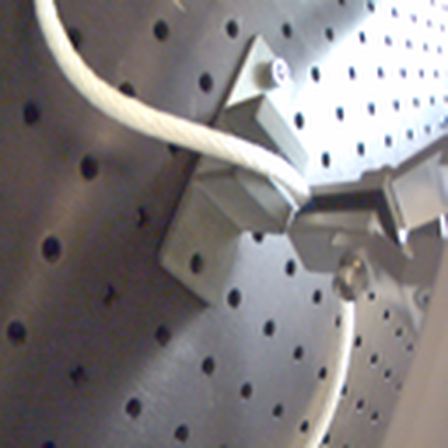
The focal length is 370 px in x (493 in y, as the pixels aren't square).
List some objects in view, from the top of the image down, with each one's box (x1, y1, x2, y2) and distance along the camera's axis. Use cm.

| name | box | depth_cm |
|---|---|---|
| white rope cable | [35, 0, 308, 206] | 11.4 |
| gray metal bracket | [161, 38, 308, 304] | 14.5 |
| metal bolt | [270, 56, 290, 88] | 15.9 |

